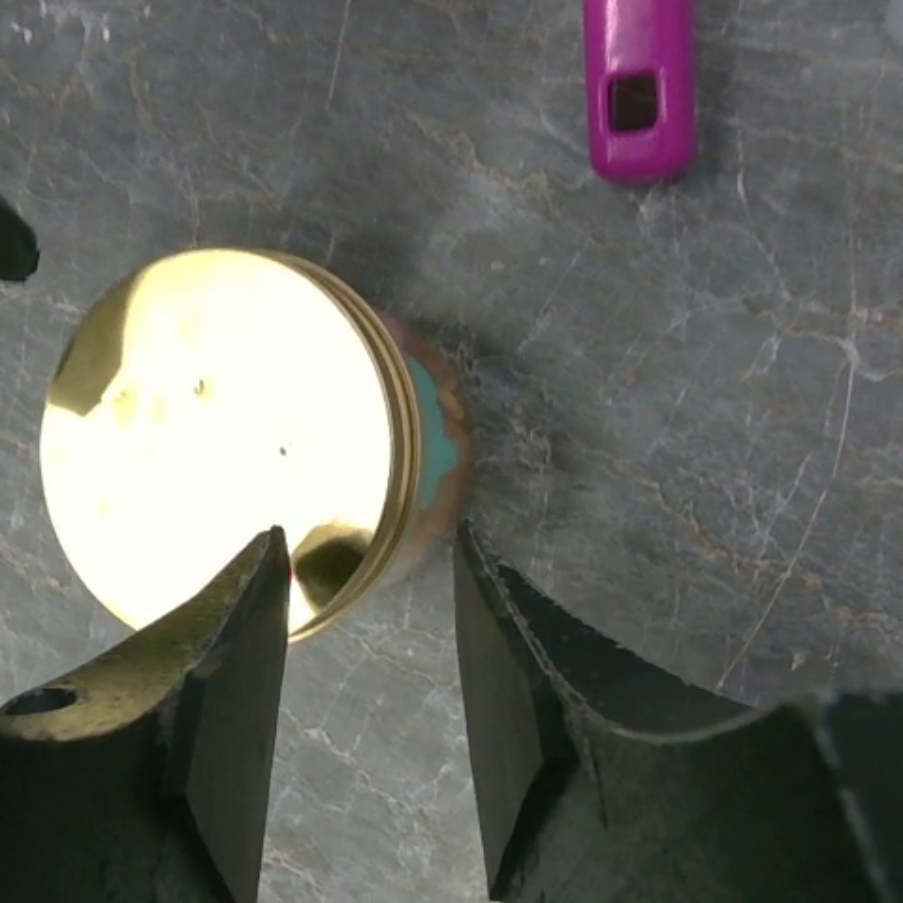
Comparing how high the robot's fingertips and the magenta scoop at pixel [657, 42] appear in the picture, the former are lower.
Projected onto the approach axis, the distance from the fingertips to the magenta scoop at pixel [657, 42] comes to 9.7 centimeters.
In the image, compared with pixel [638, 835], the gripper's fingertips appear higher.
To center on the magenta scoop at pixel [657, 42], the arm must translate right.
